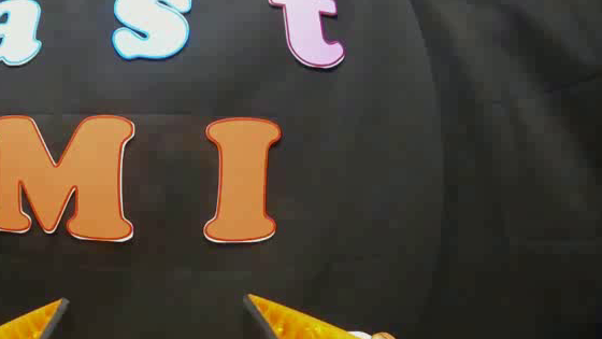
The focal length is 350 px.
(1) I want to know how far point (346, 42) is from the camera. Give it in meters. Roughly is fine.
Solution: 0.86 m
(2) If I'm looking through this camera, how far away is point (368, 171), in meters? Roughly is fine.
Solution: 0.86 m
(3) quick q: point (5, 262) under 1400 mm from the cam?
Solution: yes
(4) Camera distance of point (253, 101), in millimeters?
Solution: 767 mm
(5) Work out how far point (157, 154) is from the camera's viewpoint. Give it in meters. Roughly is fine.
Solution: 0.69 m
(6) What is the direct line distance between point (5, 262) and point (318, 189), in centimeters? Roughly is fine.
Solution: 77 cm
